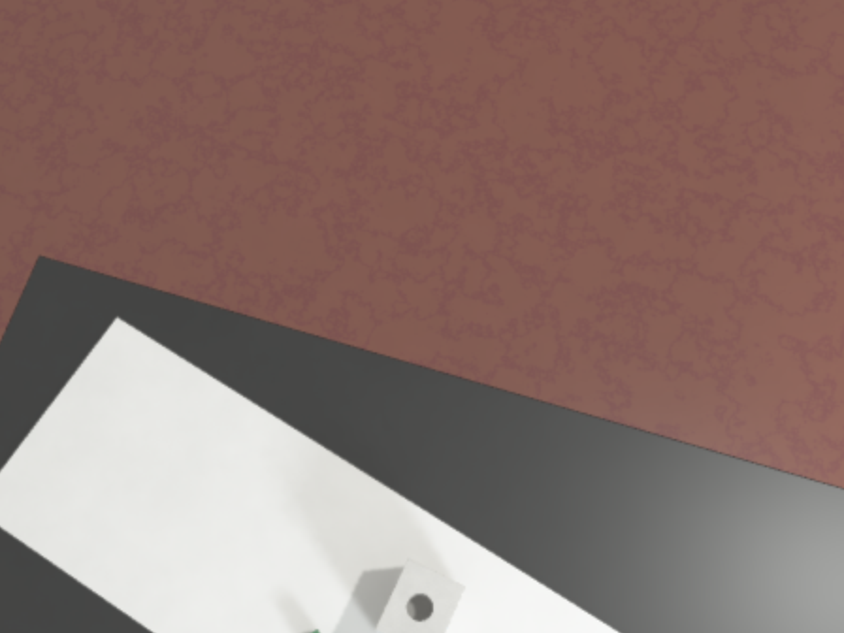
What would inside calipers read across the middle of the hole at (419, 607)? Approx. 0.023 meters
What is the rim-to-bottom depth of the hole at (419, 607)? Approx. 0.023 meters
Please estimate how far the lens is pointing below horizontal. Approx. 71°
